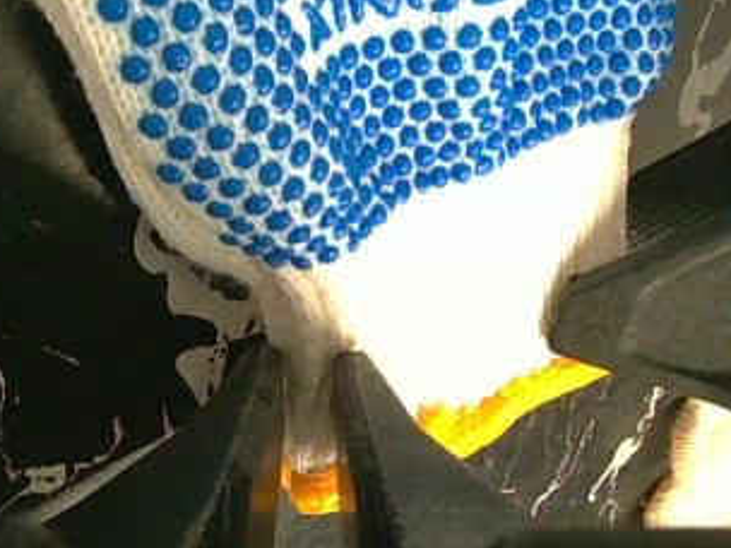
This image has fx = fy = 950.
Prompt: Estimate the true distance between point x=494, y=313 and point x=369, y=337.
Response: around 2.4cm

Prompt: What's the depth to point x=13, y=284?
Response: around 11.6cm

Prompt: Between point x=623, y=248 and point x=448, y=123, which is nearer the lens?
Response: point x=448, y=123

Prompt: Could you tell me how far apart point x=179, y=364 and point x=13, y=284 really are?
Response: around 3.1cm

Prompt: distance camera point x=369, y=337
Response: around 14.3cm

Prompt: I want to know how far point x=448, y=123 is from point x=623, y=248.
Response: around 5.2cm

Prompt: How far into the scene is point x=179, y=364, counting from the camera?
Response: around 14.0cm

